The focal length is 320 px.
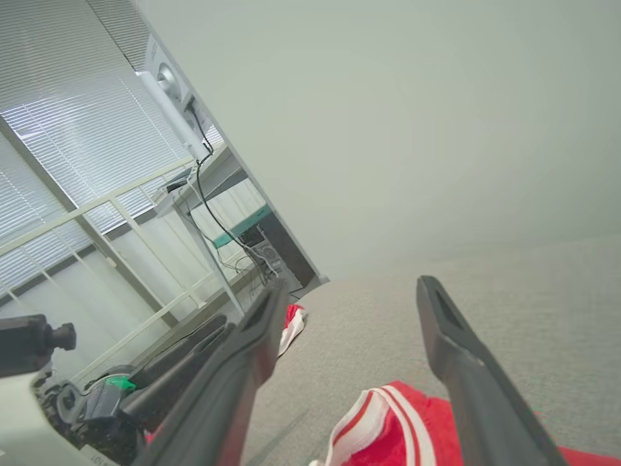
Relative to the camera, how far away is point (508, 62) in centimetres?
46.7

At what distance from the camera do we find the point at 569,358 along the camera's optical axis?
0.193 meters

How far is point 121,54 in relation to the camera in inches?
87.95

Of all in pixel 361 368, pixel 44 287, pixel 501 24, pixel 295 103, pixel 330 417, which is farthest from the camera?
pixel 44 287

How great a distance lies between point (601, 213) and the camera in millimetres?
479

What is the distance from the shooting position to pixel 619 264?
0.801 ft

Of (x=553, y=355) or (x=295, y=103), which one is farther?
(x=295, y=103)

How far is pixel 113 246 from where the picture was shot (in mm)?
2207

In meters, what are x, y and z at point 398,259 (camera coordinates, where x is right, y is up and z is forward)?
(0.234, -0.072, 0.836)

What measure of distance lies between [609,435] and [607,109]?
0.480 m

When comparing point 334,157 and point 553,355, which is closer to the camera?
point 553,355

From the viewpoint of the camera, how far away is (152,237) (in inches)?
92.79

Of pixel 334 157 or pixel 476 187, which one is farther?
pixel 334 157

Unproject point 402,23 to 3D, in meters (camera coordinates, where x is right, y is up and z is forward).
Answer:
(0.161, 0.367, 0.545)

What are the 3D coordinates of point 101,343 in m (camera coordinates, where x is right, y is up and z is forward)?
(-1.291, -0.691, 2.117)

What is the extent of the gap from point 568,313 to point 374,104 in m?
0.550

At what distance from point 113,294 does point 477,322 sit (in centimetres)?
238.8

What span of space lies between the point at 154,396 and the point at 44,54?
2.569 meters

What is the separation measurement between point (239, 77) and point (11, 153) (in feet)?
5.879

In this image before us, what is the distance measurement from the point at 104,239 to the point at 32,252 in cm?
35.5

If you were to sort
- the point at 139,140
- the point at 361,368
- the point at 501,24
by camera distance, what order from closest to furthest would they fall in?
the point at 361,368, the point at 501,24, the point at 139,140

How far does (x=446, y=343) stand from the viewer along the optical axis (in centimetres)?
7.8

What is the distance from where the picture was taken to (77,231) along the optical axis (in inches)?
82.42
